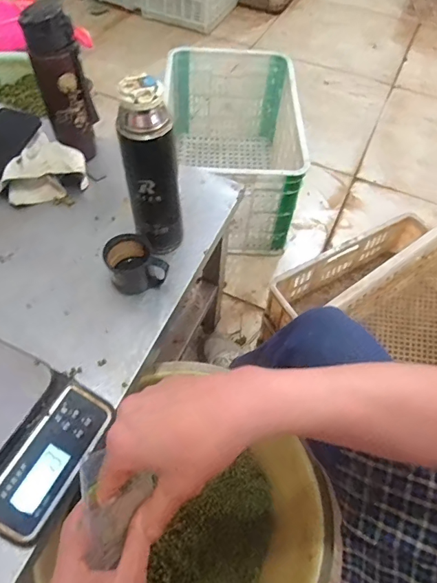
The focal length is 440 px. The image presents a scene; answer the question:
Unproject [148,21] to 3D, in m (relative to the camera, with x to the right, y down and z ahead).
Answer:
(-0.349, -1.340, 2.164)

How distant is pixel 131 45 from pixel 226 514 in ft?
7.704

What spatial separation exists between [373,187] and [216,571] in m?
1.255

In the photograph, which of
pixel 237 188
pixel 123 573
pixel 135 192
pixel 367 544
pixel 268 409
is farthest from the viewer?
pixel 237 188

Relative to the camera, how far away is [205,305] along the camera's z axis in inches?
35.36

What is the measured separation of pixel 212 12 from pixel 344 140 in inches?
39.95

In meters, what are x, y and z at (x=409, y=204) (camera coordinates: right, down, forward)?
(0.642, -0.291, 1.461)

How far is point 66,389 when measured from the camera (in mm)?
473

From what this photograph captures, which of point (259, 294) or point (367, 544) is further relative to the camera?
point (259, 294)

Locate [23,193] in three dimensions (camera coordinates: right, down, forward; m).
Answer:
(-0.304, -0.154, 0.681)

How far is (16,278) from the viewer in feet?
1.998

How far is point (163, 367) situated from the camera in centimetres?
61.8

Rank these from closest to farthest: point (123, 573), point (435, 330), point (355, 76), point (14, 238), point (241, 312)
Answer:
point (123, 573) < point (14, 238) < point (435, 330) < point (241, 312) < point (355, 76)

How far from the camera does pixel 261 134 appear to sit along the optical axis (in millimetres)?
1532

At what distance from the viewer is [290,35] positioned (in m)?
2.073

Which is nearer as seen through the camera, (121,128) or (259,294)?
(121,128)

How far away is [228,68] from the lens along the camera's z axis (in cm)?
135.2

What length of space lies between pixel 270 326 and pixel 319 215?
1.798 feet

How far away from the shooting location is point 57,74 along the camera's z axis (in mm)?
609

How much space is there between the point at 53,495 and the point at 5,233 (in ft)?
1.294

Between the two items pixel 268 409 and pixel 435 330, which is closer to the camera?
pixel 268 409

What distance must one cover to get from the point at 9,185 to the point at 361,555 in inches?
27.16

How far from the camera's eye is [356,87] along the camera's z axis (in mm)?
1809
